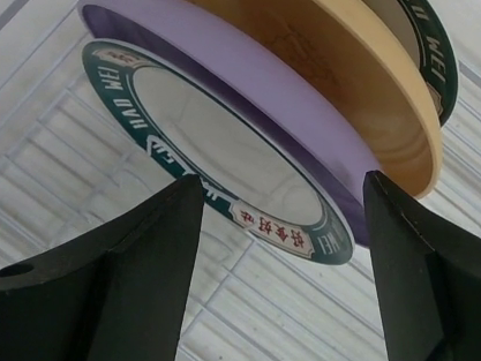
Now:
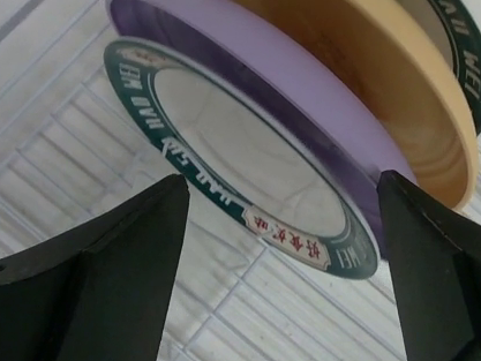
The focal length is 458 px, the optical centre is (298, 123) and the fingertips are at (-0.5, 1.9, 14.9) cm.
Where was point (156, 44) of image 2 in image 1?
[131, 45]
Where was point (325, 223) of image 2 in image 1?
[305, 212]
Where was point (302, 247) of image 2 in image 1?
[287, 237]
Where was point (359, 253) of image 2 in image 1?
[337, 238]
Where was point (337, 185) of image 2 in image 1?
[312, 178]
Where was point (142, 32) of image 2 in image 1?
[117, 35]
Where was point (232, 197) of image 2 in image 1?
[218, 193]
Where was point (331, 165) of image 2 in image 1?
[306, 162]
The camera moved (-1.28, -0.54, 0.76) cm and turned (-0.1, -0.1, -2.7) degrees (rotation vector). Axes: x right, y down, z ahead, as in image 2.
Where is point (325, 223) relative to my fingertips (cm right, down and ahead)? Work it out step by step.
Match in image 1: (305, 212)
Lens distortion: small
Without the rotation = (305, 212) rotated by (0.1, 0.1, 2.7) degrees = (302, 211)
Disparity in x = 302 − 325 = -23 px
Pixels from centre = 302 − 298 = 4 px
Depth = (focal length × move right − pixels from centre × move ahead) ÷ disparity = (458 × (-1.28) − 4 × 0.76) ÷ (-23) = (-586.24 − 3.04) ÷ (-23) = -589.28 ÷ (-23) = 25.6 cm
Right of the camera = (x − centre x) × depth ÷ focal length = (325 − 298) × 25.6 ÷ 458 = 1.5 cm
Down from the camera = (y − centre y) × depth ÷ focal length = (223 − 123) × 25.6 ÷ 458 = 5.6 cm
Offset = (right, down, depth) − fingertips = (1.5, 5.6, 25.6) − (-0.5, 1.9, 14.9) = (2.0, 3.7, 10.7) cm
Between the fingers? no
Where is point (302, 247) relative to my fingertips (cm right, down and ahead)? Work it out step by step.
Match in image 1: (287, 237)
Lens distortion: small
Without the rotation = (287, 237) rotated by (0.1, 0.1, 2.7) degrees = (282, 236)
Disparity in x = 282 − 302 = -20 px
Pixels from centre = 282 − 298 = -16 px
Depth = (focal length × move right − pixels from centre × move ahead) ÷ disparity = (458 × (-1.28) − (-16) × 0.76) ÷ (-20) = (-586.24 − (-12.16)) ÷ (-20) = -574.08 ÷ (-20) = 28.7 cm
Right of the camera = (x − centre x) × depth ÷ focal length = (302 − 298) × 28.7 ÷ 458 = 0.3 cm
Down from the camera = (y − centre y) × depth ÷ focal length = (247 − 123) × 28.7 ÷ 458 = 7.8 cm
Offset = (right, down, depth) − fingertips = (0.3, 7.8, 28.7) − (-0.5, 1.9, 14.9) = (0.8, 5.9, 13.8) cm
Between the fingers? no
